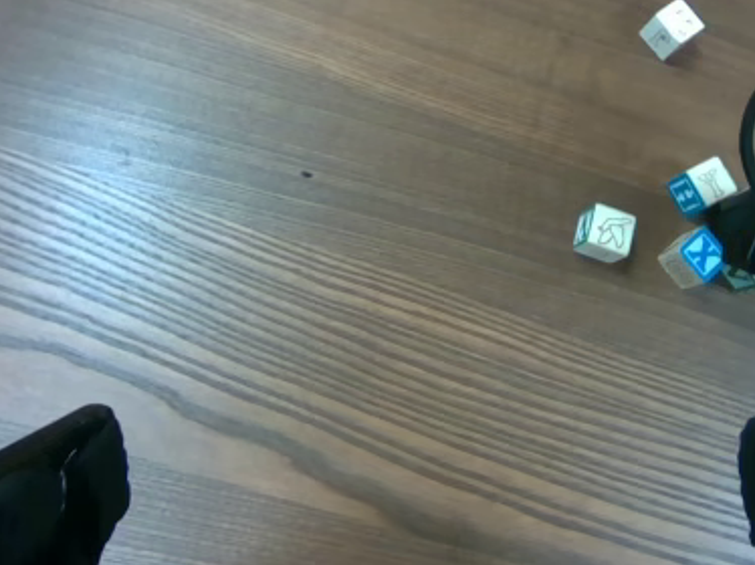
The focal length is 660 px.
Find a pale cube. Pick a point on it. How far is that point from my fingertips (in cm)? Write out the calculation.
Where the fingertips would meet: pixel (439, 439), depth ≈ 9.5 cm
Pale cube: pixel (675, 25), depth ≈ 49.8 cm
Ahead = object depth - fingertip depth = 49.8 - 9.5 = 40.3 cm
Right of the fingertips ≈ 17.5 cm
Down from the fingertips ≈ -17.3 cm
Straight-line distance = sqrt(ahead^2 + right^2 + down^2) = sqrt(40.3^2 + 17.5^2 + (-17.3)^2) = 47.2 cm
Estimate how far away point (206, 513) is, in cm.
37.8
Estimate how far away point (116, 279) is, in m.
0.404
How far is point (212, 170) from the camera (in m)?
0.433
